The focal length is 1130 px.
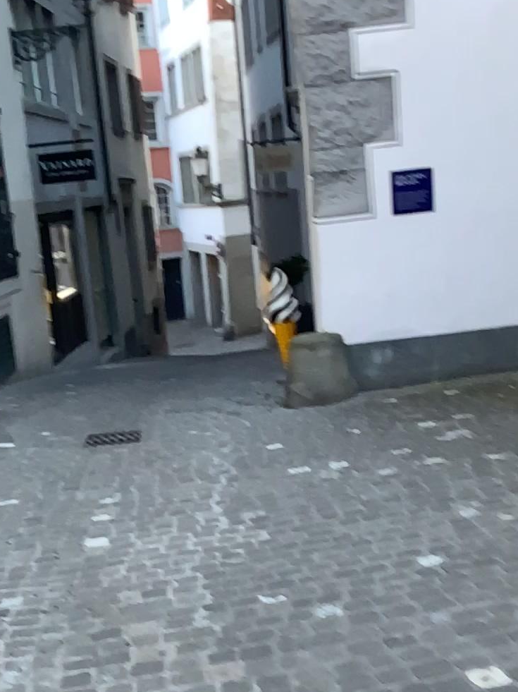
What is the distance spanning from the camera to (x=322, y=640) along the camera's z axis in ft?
10.8

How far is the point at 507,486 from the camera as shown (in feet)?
15.4

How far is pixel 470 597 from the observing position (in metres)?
3.48

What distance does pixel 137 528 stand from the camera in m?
4.77
